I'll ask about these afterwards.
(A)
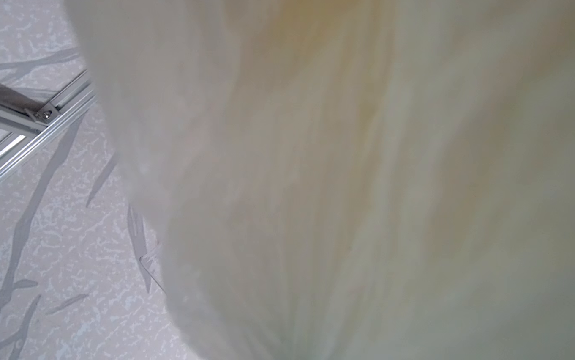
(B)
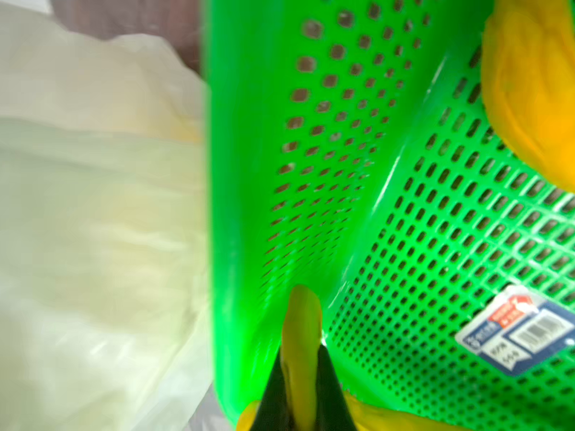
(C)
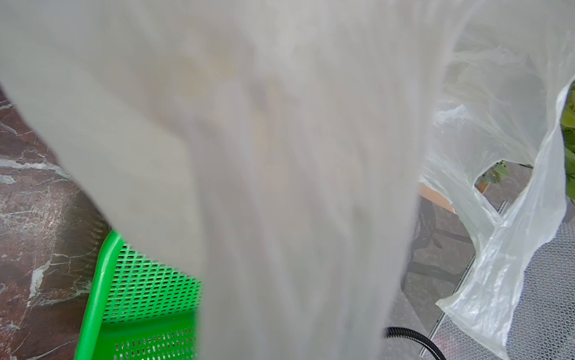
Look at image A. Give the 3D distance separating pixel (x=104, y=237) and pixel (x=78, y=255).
55 millimetres
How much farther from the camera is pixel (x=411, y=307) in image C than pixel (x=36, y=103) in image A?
298 millimetres
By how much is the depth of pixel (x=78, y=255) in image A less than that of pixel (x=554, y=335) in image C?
98 millimetres
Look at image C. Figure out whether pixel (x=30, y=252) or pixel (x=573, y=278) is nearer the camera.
pixel (x=30, y=252)
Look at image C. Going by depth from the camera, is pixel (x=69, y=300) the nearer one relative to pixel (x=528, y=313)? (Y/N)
Y
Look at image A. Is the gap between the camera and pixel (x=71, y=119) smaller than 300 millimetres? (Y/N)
N
